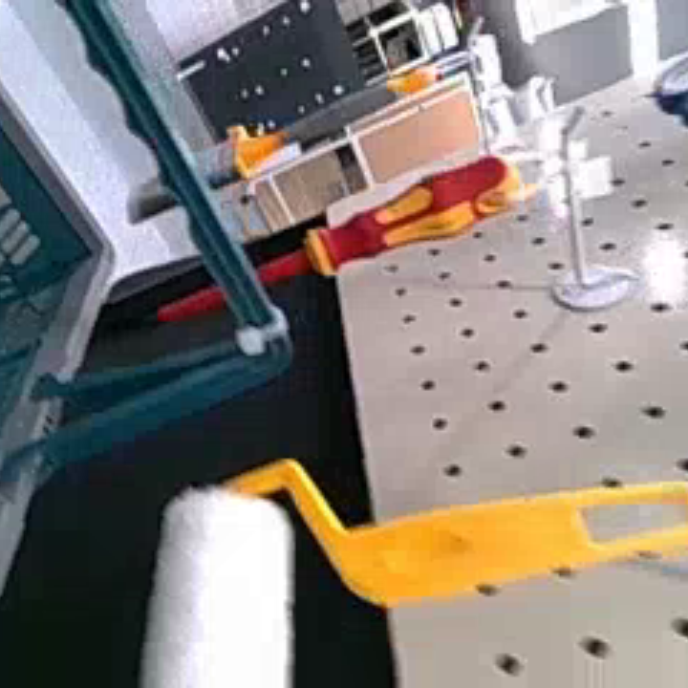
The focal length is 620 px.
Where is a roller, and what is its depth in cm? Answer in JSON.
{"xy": [216, 646], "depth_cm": 16.8}
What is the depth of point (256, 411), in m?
0.401
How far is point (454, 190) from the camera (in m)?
0.281
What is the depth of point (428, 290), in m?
0.387
